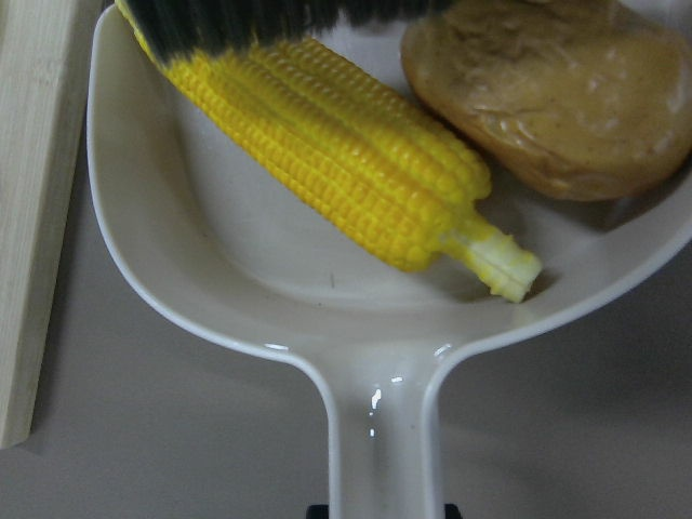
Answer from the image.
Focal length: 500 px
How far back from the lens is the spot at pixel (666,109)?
About 14.0 cm
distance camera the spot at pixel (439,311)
About 18.8 cm
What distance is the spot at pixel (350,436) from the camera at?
About 14.4 cm
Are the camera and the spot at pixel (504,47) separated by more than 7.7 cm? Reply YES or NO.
YES
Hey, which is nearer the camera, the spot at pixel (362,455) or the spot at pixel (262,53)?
The spot at pixel (362,455)
